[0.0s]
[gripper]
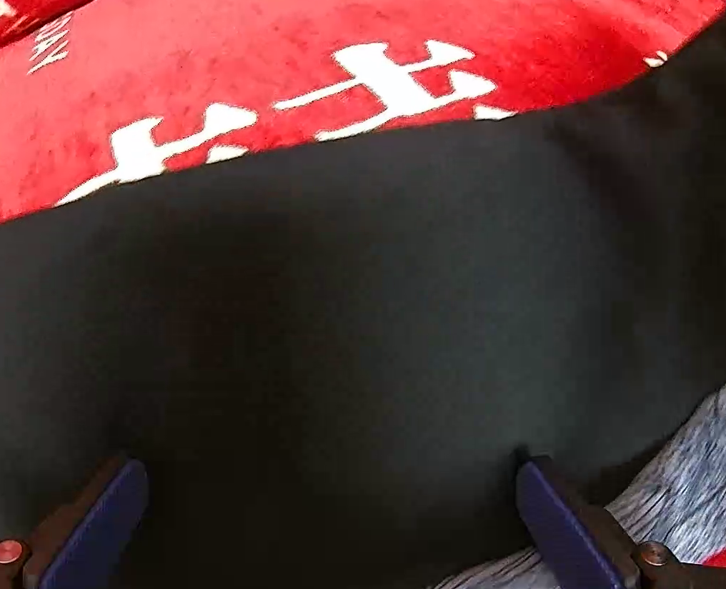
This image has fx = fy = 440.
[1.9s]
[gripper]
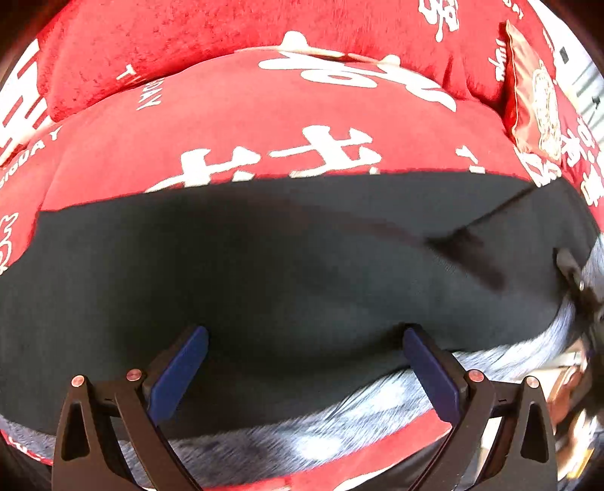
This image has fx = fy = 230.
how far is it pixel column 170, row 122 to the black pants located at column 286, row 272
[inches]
8.0 inches.
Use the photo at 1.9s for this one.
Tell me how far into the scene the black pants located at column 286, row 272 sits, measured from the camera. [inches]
4.7 inches.
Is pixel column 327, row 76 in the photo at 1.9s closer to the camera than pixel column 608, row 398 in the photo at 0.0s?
No.
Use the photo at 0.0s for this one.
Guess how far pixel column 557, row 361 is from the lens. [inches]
4.6 inches.
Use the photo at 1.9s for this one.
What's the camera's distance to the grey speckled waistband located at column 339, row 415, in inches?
3.9 inches.
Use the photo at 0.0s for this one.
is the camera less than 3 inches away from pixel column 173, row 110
No.
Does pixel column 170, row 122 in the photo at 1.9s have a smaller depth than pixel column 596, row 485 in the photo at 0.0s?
No.
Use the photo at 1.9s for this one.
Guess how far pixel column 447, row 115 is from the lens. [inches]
10.9 inches.
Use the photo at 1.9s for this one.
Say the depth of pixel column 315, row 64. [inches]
10.7 inches.
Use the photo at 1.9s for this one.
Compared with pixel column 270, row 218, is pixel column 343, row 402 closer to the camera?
Yes.
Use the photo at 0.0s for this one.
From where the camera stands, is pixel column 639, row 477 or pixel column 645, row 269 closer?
Pixel column 639, row 477.
